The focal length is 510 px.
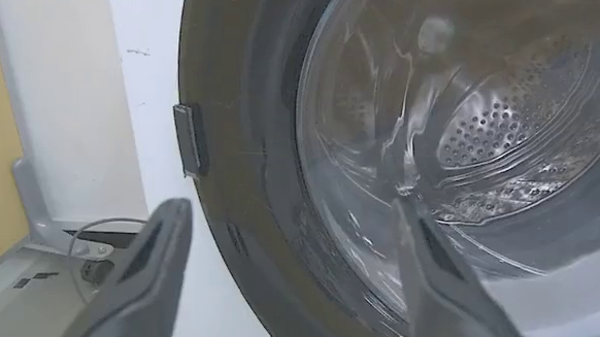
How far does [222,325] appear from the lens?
514 mm

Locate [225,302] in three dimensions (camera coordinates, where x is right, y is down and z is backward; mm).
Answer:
(-75, 135, -501)

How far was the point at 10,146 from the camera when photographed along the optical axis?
1.024 meters

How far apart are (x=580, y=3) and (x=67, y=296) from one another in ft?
3.311

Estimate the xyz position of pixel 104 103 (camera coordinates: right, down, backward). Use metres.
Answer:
(-0.393, -0.129, -1.014)

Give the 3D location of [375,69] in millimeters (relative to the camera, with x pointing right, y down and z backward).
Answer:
(62, -82, -424)

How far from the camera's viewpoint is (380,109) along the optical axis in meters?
0.440

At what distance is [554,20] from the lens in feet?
1.271

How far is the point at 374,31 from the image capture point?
40.3 cm

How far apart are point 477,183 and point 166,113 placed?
281 millimetres

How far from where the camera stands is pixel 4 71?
99.4 cm

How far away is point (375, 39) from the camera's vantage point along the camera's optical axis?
40.8cm

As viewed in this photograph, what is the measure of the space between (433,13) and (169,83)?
0.219 m

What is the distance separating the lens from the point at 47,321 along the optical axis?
37.28 inches

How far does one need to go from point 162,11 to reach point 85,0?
2.090 ft

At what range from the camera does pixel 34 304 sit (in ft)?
3.270
